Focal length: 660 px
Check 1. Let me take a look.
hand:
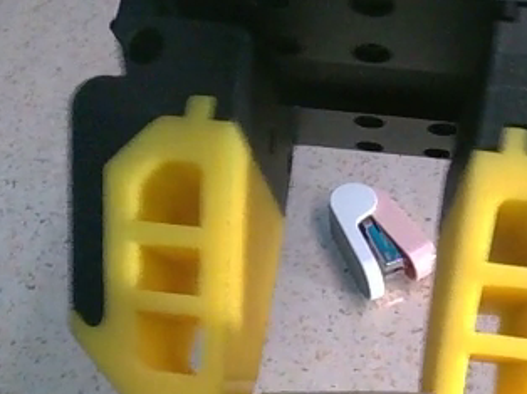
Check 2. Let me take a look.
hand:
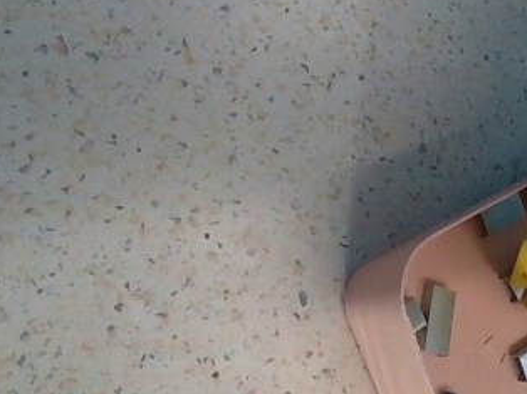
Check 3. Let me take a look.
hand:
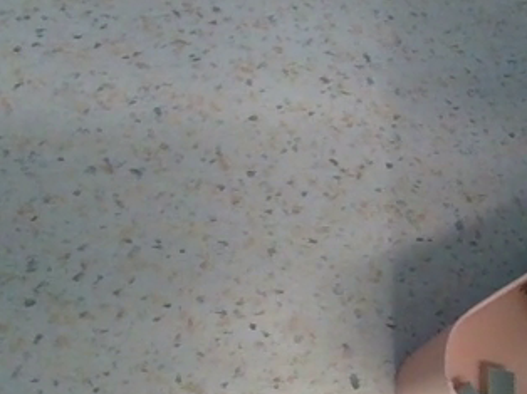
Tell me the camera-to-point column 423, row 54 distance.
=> 0.30 m.
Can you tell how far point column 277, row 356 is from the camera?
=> 0.22 m.
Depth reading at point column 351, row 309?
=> 0.24 m.
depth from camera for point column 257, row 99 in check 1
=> 0.11 m.
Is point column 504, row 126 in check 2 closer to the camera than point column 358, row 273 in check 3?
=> No.
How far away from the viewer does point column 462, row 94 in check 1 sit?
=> 0.13 m.
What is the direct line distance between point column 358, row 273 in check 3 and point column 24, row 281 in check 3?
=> 0.11 m.
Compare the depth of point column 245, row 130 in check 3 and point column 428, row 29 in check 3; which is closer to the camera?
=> Point column 245, row 130 in check 3.
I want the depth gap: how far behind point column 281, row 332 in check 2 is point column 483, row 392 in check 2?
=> 0.03 m.
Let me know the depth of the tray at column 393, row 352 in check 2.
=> 0.21 m.
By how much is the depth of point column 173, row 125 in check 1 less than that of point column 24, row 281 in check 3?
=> 0.11 m.
